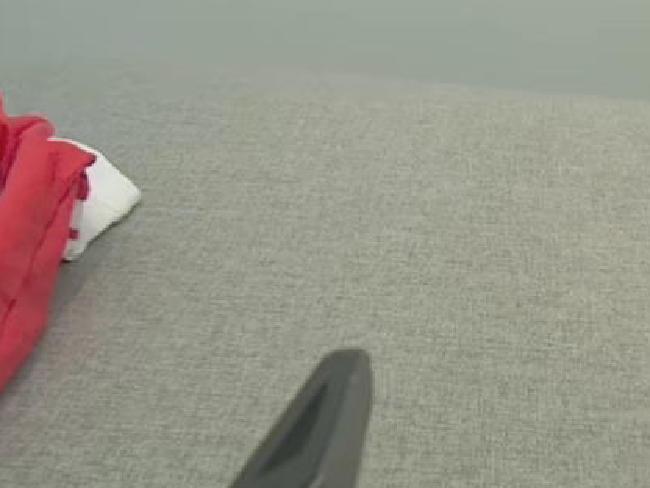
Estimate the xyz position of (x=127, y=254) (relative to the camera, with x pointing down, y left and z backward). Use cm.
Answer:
(0.4, 6.4, -27.9)

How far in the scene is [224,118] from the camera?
0.374 m

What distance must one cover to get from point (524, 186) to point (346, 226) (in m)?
0.074

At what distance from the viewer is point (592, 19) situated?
659 mm

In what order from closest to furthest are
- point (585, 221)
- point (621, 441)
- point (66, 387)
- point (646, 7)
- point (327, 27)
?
point (621, 441)
point (66, 387)
point (585, 221)
point (646, 7)
point (327, 27)

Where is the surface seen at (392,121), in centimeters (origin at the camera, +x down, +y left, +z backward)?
(-5.7, -3.3, -36.2)

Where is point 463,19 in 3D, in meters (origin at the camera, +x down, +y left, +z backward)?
(-0.199, -0.124, -0.688)

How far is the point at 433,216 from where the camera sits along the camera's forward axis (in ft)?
0.931

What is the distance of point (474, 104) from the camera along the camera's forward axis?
1.265ft

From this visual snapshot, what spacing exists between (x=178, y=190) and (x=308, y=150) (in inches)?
2.23

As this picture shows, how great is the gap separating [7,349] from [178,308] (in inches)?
1.92

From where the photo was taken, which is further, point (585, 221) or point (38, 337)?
point (585, 221)

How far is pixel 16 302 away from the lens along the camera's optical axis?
230 mm

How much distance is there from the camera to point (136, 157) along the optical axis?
0.342m

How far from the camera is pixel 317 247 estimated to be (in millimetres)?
271

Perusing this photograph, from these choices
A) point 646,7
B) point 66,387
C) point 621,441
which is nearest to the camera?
point 621,441

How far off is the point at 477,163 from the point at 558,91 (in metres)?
0.423

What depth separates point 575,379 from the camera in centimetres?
20.8

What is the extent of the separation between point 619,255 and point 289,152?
14.7 centimetres

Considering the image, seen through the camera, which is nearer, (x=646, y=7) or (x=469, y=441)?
(x=469, y=441)

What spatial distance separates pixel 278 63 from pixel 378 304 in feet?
1.777

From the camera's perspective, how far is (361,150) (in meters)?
0.334
